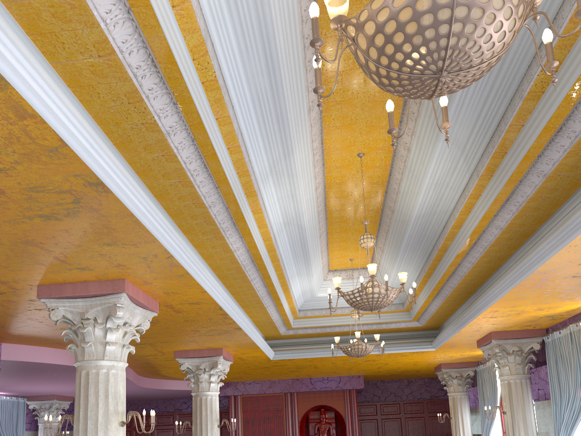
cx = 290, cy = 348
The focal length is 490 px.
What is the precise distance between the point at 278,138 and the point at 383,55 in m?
3.24

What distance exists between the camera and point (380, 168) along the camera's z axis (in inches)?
261

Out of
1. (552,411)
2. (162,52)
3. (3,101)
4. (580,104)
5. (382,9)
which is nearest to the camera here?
(382,9)

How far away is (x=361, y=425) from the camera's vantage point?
1847 cm

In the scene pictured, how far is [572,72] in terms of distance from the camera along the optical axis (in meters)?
3.55

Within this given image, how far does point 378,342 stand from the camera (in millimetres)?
11960

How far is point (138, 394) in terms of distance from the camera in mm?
16720

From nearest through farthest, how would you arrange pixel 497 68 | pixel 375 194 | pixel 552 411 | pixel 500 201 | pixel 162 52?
1. pixel 162 52
2. pixel 497 68
3. pixel 500 201
4. pixel 375 194
5. pixel 552 411

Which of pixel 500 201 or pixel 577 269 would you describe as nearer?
pixel 500 201

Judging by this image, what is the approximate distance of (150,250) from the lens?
4.67 m

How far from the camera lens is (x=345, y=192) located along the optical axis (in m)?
7.25

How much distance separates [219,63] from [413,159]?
297cm

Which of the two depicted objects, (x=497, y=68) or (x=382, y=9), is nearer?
(x=382, y=9)

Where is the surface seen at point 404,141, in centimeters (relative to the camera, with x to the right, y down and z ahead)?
(136, -248, 580)

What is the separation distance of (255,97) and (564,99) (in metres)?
2.53

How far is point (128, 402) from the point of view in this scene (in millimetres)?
19534

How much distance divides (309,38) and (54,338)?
6526 millimetres

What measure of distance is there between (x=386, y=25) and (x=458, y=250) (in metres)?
5.43

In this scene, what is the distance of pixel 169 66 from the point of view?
128 inches

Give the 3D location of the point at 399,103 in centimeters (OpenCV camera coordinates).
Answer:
(119, -268, 531)

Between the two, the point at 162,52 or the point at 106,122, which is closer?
the point at 162,52

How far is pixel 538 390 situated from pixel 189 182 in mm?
8700

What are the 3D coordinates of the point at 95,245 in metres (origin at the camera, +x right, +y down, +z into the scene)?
(-1.81, -0.96, 4.50)
